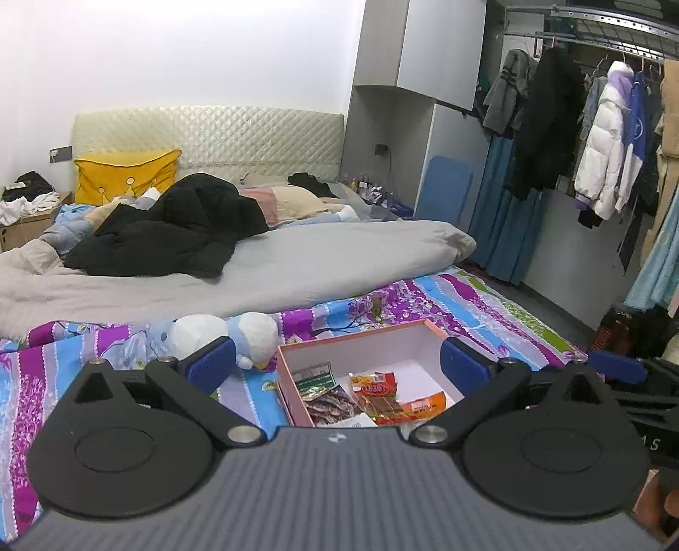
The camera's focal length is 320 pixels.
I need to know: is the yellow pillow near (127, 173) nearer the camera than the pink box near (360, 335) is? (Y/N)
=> N.
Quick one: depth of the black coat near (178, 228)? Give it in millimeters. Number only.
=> 846
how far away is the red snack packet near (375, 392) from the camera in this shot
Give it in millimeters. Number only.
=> 596
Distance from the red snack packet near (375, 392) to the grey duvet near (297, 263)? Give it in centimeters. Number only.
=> 48.0
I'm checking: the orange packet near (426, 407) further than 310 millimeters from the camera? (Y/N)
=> Y.
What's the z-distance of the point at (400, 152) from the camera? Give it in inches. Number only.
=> 87.2
